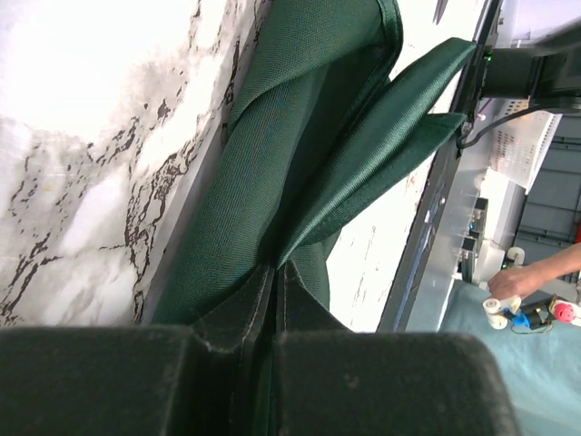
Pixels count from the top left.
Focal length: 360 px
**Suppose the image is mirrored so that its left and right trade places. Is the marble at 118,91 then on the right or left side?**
right

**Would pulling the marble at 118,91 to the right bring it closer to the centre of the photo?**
yes

